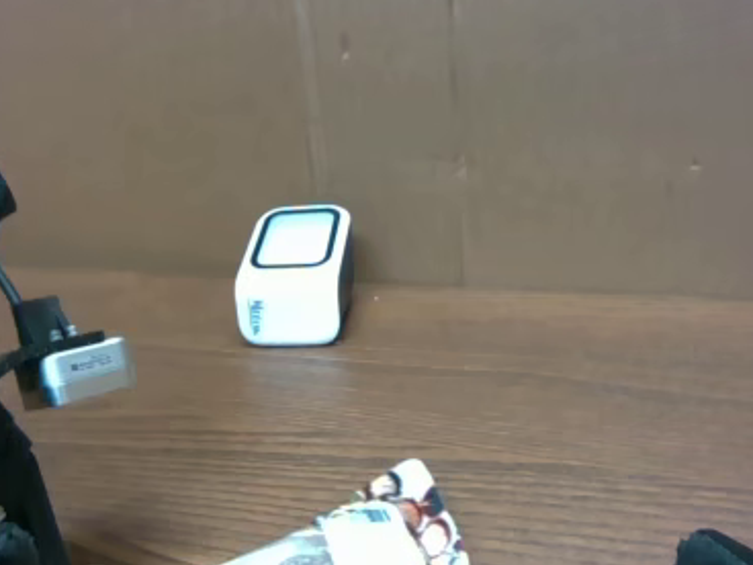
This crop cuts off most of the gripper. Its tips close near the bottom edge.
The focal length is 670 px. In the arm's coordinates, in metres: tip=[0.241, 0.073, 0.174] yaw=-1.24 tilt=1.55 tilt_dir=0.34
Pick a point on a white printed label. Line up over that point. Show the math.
White printed label: pixel (369, 537)
Going straight down, the gripper lands: below the picture
Offset right in the picture ≈ -0.013 m
Offset up in the picture ≈ 0.167 m
Picture right, in the arm's axes = (cos(yaw), sin(yaw)) = (cos(-1.24), sin(-1.24)) = (0.325, -0.946)
Picture up, in the arm's axes = (-sin(yaw), cos(yaw)) = (0.946, 0.325)
Move = offset right × picture right + offset up × picture up = -0.013 × (0.325, -0.946) + 0.167 × (0.946, 0.325) = (0.154, 0.067) m
Target = tip + move = (0.241, 0.073) + (0.154, 0.067) = (0.395, 0.140) m
Length of the move = √(0.154² + 0.067²) = 0.168 m
Lined up before the move (within 0.02 m)? 0.168 ≥ 0.02, so no
